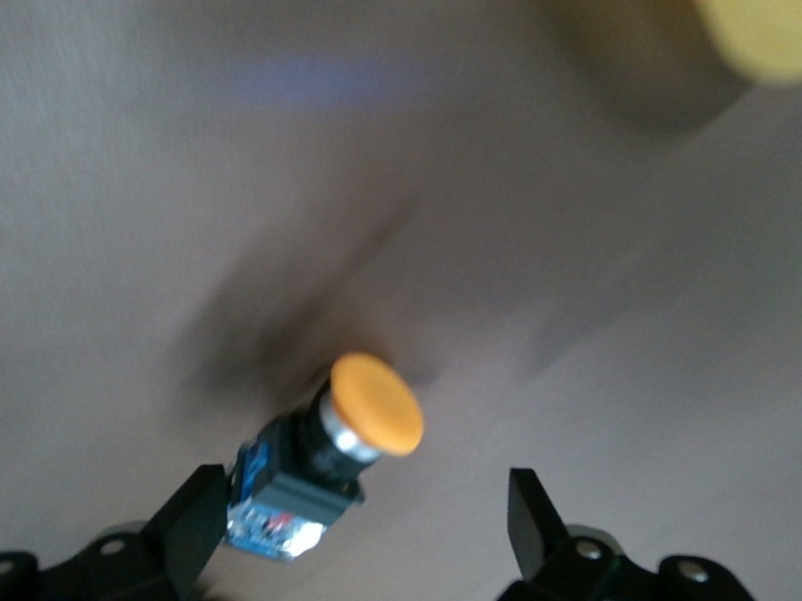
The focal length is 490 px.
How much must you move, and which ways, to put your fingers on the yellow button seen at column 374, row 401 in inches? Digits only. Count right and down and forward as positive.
[0.0, -1.1, -0.2]
